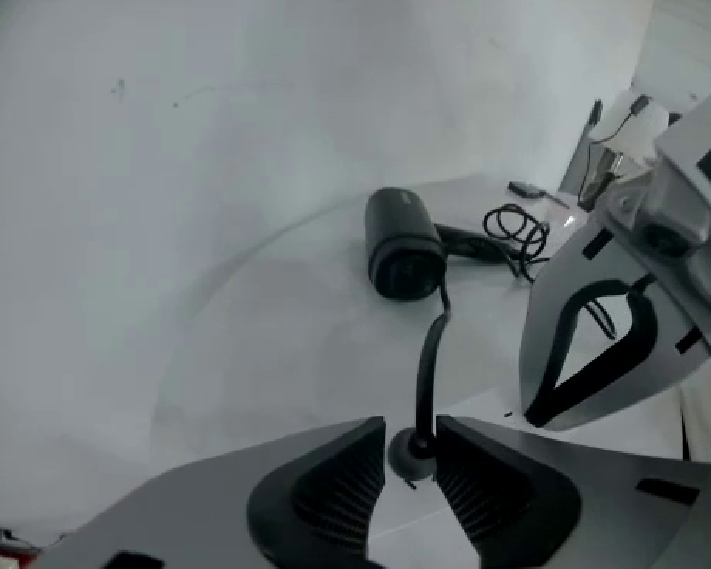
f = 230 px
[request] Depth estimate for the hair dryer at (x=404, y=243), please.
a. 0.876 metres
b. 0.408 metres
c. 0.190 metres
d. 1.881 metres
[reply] c. 0.190 metres
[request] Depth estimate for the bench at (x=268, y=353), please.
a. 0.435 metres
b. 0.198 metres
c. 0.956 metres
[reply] b. 0.198 metres
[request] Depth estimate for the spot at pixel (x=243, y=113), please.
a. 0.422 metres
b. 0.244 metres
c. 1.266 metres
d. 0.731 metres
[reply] b. 0.244 metres
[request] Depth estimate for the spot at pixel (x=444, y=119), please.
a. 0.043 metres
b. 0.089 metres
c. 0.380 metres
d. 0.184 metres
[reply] c. 0.380 metres
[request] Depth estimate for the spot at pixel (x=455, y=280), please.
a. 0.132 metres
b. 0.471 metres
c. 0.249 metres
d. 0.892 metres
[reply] c. 0.249 metres
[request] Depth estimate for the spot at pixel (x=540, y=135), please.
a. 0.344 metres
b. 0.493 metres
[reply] b. 0.493 metres
